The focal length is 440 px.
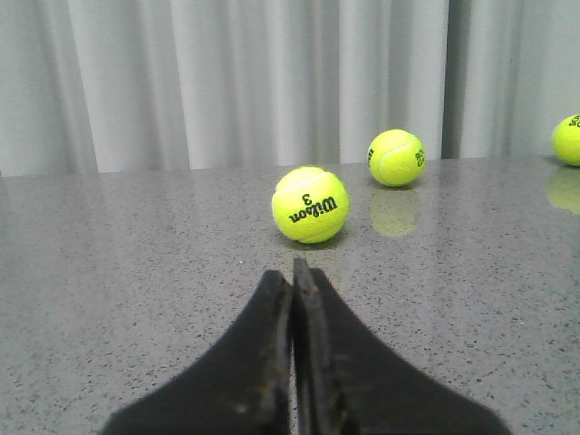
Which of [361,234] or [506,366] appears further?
[361,234]

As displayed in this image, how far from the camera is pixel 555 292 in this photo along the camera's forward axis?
0.30 meters

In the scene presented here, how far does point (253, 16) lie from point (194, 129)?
0.18 meters

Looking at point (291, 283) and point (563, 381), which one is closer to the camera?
point (563, 381)

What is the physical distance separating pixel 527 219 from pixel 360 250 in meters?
0.17

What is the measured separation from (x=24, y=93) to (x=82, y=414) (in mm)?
582

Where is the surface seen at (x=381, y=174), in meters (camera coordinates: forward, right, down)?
(0.521, 0.107, -0.027)

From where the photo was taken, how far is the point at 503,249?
1.202ft

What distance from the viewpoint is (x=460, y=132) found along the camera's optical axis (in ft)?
2.15

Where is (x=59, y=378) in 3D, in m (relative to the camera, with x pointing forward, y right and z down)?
(0.251, -0.129, 0.101)

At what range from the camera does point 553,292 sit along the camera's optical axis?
0.30 meters

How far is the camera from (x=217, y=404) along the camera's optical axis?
6.0cm

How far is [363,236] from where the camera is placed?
0.41m

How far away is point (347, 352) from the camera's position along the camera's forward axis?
77mm

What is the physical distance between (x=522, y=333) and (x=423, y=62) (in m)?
0.45

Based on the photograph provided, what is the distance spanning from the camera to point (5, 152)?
26.48 inches

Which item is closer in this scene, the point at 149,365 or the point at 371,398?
the point at 371,398

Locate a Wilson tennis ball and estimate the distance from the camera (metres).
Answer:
(310, 205), 0.365 metres
